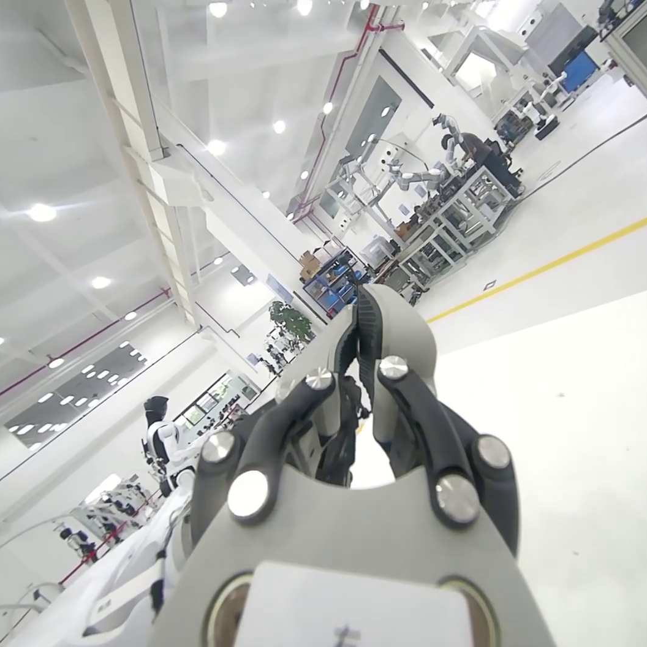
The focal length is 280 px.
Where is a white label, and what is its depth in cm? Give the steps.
Location: (295, 605)
Endpoints: (245, 604), (466, 604)
Span in pixels = 466 - 245 = 221 px
Real span ≈ 3.9 cm
Distance from the camera = focal length × real span / span in pixels = 280 × 3.9 / 221 = 4.9 cm
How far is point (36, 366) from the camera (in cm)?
551.3
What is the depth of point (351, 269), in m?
4.877
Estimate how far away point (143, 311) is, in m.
6.940
